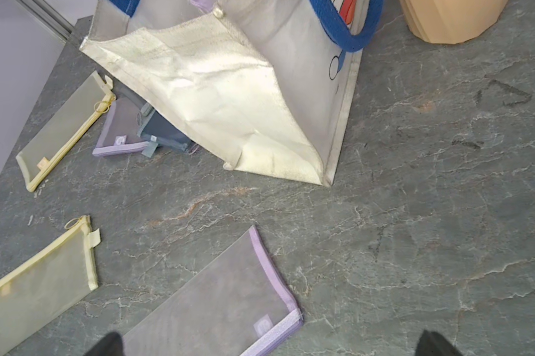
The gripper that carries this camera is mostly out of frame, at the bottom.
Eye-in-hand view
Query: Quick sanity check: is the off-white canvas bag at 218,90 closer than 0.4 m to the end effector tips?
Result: yep
